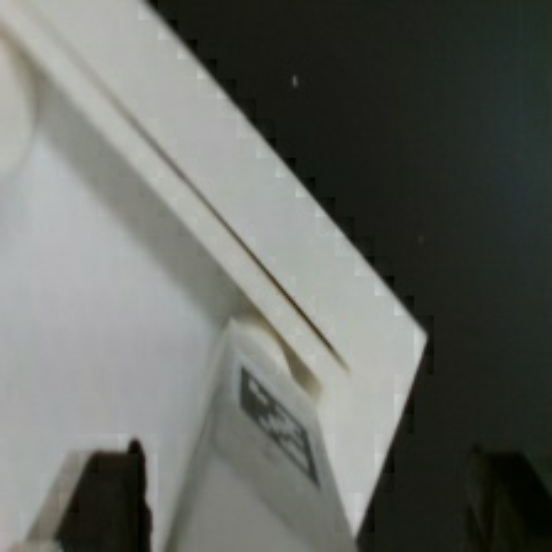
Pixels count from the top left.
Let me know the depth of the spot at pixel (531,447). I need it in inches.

6.8 inches.

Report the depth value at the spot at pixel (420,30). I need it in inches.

6.4 inches.

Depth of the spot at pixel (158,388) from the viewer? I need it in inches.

6.0 inches.

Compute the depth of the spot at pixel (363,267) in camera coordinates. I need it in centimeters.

13.3 centimeters.

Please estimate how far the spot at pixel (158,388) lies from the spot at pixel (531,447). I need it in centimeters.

16.1 centimeters.

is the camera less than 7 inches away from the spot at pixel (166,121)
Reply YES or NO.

YES.

